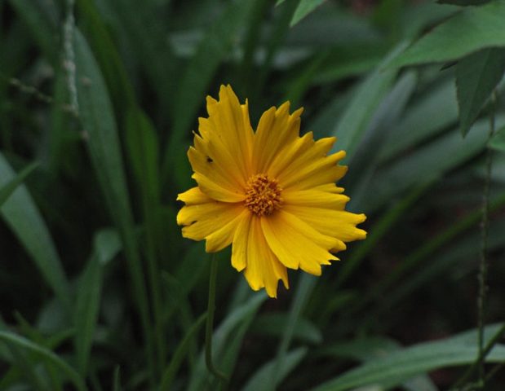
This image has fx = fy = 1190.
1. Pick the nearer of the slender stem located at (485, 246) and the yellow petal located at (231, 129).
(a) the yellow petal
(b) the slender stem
(a)
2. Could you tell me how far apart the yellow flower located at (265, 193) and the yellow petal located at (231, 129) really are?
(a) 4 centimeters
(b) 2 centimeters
(b)
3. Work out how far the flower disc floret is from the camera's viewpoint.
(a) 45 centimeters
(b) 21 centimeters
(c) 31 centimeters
(c)
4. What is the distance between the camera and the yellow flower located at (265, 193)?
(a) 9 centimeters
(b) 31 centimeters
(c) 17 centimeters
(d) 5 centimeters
(b)
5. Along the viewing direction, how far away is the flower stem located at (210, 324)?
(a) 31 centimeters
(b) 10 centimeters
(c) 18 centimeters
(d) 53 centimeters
(a)
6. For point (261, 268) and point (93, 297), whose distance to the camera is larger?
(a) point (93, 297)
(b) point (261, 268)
(a)
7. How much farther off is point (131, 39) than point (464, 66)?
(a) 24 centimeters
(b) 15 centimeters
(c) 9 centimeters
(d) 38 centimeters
(a)
